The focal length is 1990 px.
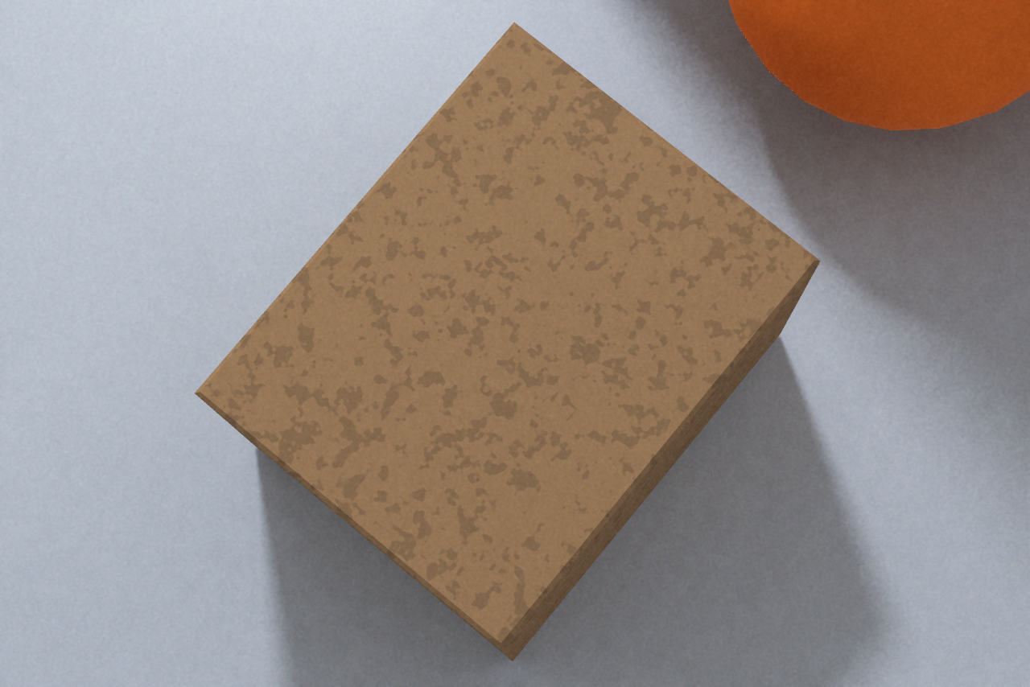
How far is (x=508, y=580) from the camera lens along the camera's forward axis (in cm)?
33.2

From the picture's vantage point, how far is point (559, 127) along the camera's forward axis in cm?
34.7

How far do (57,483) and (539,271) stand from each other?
0.405ft

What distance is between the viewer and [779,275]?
1.118ft

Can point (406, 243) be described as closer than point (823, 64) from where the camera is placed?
Yes

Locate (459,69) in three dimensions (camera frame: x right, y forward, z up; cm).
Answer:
(-1.2, 42.0, 5.8)

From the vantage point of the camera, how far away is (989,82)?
0.368 metres

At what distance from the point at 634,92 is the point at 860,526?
10.1 centimetres

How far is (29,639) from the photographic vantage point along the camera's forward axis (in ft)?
1.313

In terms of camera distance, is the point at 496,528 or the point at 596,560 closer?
the point at 496,528

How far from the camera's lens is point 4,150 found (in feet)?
1.376

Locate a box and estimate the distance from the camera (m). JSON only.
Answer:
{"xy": [512, 339], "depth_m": 0.340}

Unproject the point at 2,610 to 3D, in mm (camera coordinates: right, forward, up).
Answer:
(-103, 401, -54)

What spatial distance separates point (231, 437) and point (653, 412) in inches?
4.23

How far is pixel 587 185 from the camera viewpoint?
0.344m

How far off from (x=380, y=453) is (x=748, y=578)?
97 mm

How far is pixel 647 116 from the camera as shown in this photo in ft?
1.368

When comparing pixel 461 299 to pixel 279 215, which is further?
pixel 279 215
